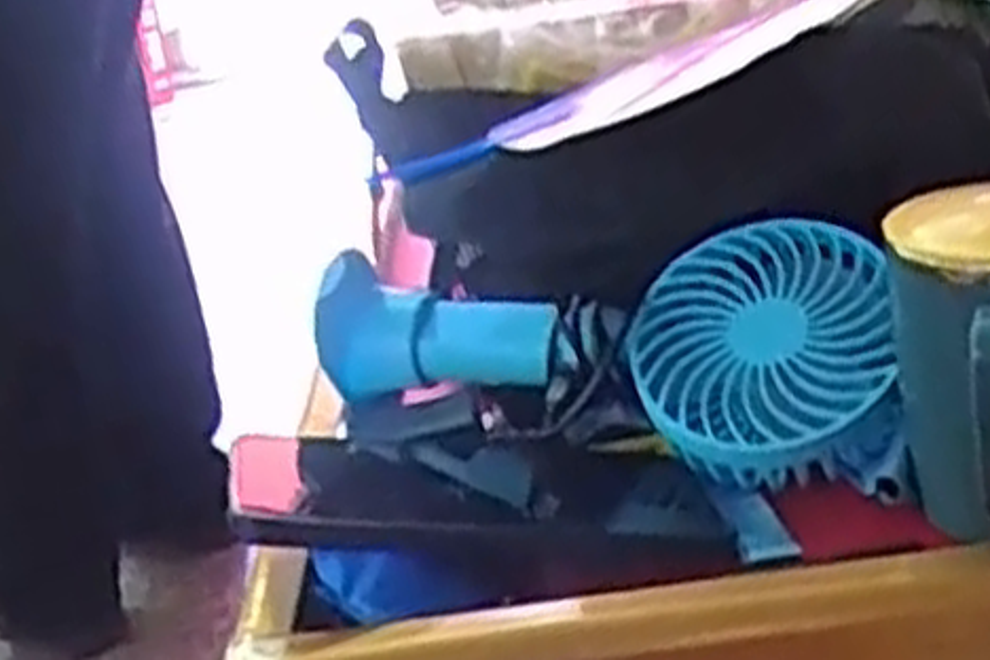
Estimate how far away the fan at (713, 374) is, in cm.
58.9
